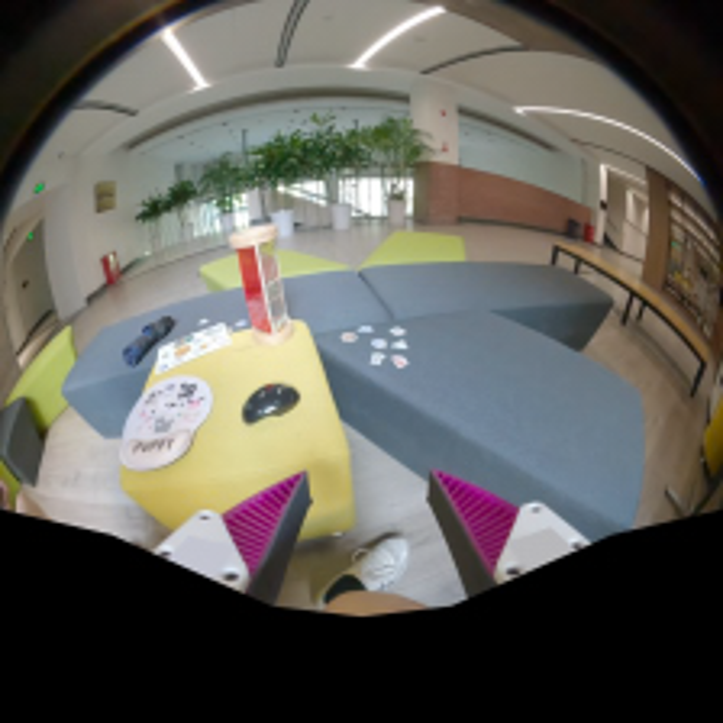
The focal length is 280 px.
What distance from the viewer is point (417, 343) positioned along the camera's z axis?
67.4 cm

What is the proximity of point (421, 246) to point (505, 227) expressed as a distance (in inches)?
190.07

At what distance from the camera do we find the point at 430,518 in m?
0.687

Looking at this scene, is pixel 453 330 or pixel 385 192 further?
pixel 385 192

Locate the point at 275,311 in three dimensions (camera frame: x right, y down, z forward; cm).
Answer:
(-18.8, -10.8, 59.4)

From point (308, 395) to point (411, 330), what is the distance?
355 mm

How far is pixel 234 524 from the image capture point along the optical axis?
0.301ft

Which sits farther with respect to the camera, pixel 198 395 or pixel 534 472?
pixel 198 395

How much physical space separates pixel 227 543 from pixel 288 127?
6.587 metres

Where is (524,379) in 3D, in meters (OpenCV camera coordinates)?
(0.362, 0.041, 0.555)

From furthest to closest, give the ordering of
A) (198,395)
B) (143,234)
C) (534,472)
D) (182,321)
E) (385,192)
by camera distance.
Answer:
(143,234) > (385,192) > (182,321) > (198,395) > (534,472)

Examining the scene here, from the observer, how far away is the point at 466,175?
427.8cm

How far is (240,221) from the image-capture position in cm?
502.8

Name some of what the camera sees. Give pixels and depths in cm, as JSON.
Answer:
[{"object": "yellow table", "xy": [243, 447], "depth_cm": 39.0}, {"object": "grey-blue angular seating block", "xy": [485, 363], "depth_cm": 60.8}, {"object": "dark mouse", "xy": [272, 405], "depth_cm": 44.0}]

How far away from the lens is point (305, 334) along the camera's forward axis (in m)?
0.651

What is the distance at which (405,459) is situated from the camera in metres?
0.695

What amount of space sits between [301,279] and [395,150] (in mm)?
3918

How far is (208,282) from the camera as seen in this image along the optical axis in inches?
52.38
